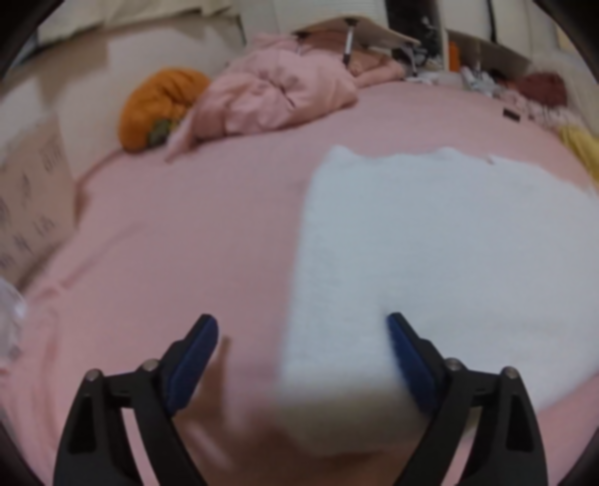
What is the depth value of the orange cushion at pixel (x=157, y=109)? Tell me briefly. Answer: Estimated at 42.7 centimetres.
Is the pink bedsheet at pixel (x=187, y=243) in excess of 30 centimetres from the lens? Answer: no
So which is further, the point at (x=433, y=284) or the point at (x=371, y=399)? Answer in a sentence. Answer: The more distant is the point at (x=433, y=284).
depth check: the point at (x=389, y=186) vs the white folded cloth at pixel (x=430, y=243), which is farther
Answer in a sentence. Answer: The point at (x=389, y=186) is further.
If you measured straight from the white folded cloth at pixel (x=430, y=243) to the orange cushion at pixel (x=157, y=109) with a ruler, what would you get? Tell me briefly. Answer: Roughly 65.5 centimetres in a straight line.
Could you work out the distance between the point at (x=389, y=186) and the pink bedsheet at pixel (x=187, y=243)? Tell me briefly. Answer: Close to 19.2 centimetres.
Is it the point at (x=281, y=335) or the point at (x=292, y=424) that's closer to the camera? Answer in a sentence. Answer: Pretty sure it's the point at (x=292, y=424).
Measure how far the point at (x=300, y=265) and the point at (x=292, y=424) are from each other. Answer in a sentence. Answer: I get 9.4 centimetres.
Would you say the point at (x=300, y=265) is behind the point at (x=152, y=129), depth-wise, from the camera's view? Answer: no
